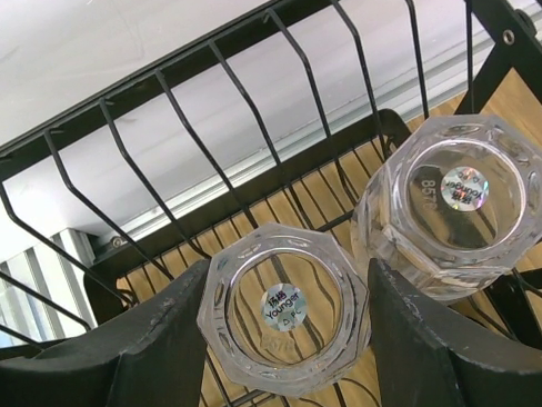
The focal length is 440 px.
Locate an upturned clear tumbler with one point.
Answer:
(285, 309)

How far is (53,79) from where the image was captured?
257 mm

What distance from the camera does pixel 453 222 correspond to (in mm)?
120

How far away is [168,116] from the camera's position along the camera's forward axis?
340mm

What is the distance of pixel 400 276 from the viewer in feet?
0.409

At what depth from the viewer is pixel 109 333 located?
88 millimetres

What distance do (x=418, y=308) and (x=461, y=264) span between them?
0.098ft

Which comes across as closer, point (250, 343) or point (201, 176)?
point (250, 343)

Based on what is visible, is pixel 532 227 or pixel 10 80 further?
pixel 10 80

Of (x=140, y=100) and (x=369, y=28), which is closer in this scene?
(x=140, y=100)

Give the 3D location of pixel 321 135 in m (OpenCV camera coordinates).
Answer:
(0.051, -0.068, 0.438)

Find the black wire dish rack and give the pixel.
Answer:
[271,72]

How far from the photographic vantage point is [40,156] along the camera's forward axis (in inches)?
6.85

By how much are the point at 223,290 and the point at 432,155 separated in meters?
0.078

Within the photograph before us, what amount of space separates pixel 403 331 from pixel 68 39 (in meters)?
0.227

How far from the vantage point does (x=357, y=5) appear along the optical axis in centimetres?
32.3

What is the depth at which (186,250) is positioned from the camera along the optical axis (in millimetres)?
390

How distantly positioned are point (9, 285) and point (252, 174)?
0.255 metres

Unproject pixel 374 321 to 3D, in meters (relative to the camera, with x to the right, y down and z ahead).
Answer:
(0.035, 0.040, 0.142)
